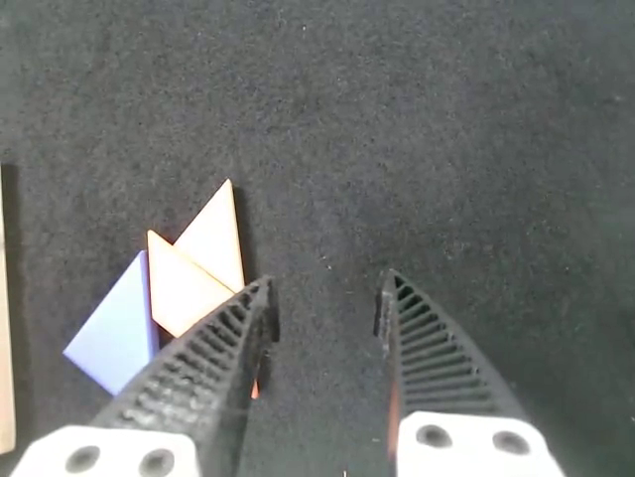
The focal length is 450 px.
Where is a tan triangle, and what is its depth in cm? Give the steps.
Location: (184, 292)
Edge pixels: (152, 314), (191, 262)
Size in pixels = √((191 - 152)² + (314 - 262)²) = 65 px
Actual size ≈ 2.4 cm
Depth = focal length × actual size / size in pixels = 450 × 2.4 / 65 = 16.6 cm
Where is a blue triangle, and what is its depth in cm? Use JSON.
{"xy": [115, 343], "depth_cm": 16.7}
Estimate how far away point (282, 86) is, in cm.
19.9
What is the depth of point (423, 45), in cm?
20.0
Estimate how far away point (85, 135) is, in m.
0.200
